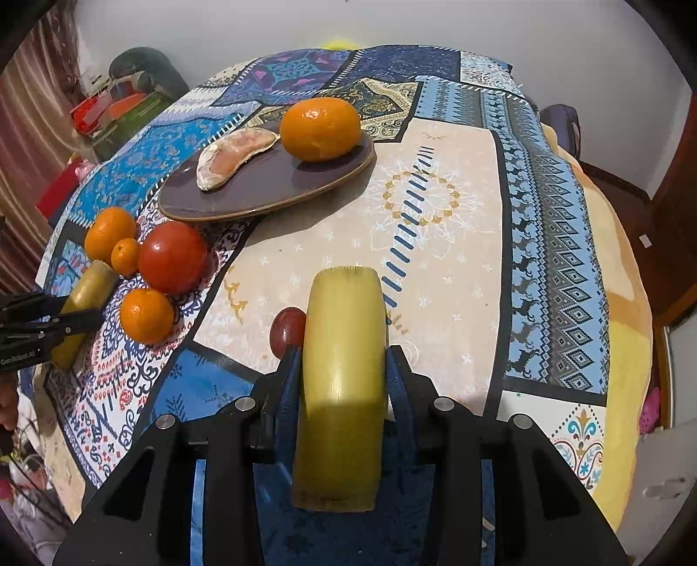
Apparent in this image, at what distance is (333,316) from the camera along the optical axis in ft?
0.355

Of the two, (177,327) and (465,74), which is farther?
(465,74)

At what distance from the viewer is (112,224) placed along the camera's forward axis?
0.177 m

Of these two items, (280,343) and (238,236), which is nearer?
(280,343)

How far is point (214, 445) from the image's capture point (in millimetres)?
56

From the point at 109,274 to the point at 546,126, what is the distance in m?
0.535

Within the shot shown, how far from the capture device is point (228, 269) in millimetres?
160

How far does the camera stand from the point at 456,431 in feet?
0.203

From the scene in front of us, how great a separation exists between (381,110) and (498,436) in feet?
1.055

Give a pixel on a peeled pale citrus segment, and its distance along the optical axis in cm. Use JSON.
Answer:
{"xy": [233, 157], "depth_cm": 21.9}

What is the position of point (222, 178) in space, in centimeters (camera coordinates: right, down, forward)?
(-10.1, -9.5, 20.3)

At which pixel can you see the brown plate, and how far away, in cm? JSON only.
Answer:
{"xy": [262, 192], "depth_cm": 19.2}

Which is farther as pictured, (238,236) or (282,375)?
(238,236)

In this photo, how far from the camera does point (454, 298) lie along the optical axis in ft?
0.441

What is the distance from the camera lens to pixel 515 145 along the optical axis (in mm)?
190

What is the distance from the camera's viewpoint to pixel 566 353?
0.345ft

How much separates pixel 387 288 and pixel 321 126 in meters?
0.130

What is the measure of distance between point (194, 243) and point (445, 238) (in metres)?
0.154

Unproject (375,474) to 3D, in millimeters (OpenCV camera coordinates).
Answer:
(14, 72, 86)
